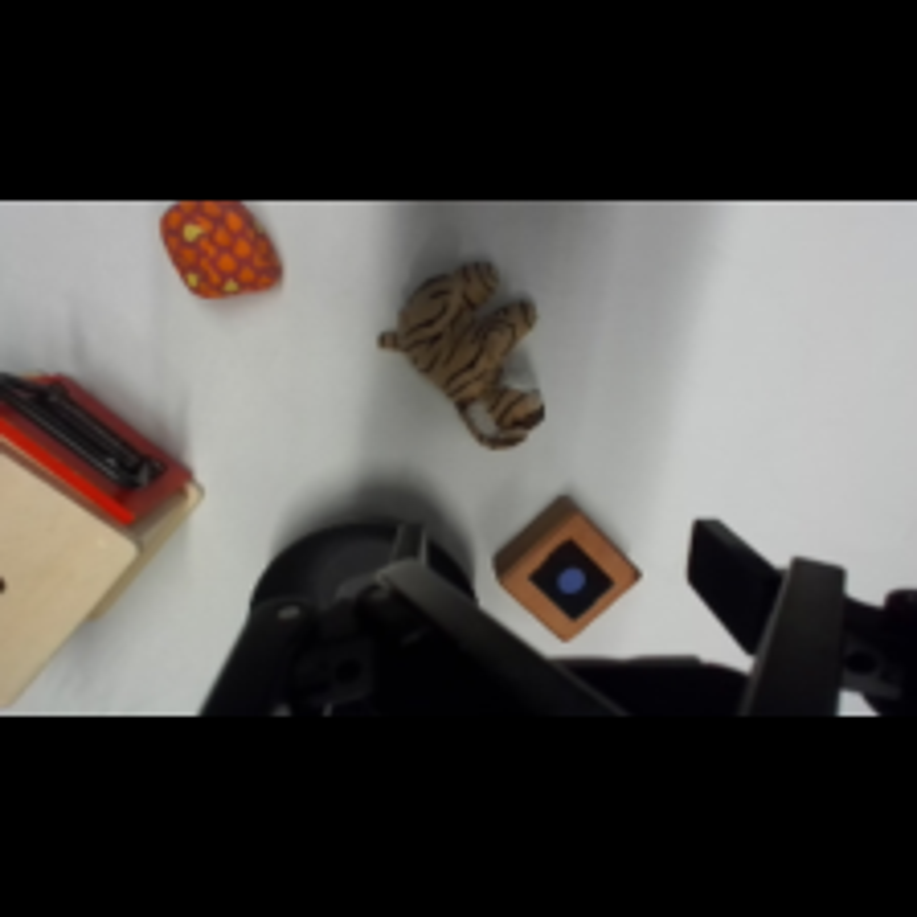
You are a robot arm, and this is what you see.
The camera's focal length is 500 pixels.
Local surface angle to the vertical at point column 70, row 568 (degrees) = 90 deg
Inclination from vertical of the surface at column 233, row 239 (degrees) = 64 deg
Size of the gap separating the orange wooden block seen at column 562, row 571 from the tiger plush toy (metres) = 0.077m
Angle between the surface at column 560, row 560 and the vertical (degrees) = 89 deg
